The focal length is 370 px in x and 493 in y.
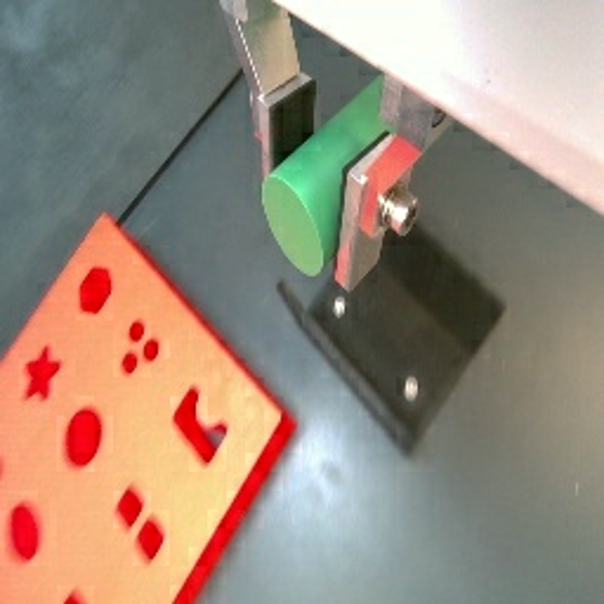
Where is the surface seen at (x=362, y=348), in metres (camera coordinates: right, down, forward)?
(0.055, 0.027, 0.303)

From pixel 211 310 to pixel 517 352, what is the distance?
0.261 m

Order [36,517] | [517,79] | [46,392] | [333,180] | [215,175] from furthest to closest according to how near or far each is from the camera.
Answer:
[215,175] > [46,392] > [36,517] > [333,180] > [517,79]

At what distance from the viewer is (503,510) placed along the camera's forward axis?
10.22 inches

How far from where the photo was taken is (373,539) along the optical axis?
27.4 centimetres

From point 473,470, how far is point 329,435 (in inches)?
4.26

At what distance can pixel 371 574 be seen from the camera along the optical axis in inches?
10.60

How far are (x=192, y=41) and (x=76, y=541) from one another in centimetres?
36.1

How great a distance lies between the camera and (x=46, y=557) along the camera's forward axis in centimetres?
27.7

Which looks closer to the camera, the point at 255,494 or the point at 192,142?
the point at 255,494

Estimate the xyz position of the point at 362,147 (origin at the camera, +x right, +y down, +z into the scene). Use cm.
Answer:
(2.5, -4.4, 13.9)

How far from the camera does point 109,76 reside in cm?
36.3

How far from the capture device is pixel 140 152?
0.387 m

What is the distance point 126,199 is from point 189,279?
0.105 meters

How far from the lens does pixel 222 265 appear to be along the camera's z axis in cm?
36.0

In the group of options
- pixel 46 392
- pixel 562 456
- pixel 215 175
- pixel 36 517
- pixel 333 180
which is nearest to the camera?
pixel 333 180

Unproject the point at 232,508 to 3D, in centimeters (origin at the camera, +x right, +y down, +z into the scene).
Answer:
(-4.5, 11.0, 26.5)

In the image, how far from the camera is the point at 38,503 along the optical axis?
0.289 metres

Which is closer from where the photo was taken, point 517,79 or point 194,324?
point 517,79

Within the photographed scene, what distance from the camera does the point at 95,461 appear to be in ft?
0.941

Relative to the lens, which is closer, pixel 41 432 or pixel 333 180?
pixel 333 180

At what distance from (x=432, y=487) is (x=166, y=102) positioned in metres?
0.371

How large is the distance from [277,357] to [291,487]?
3.21 inches
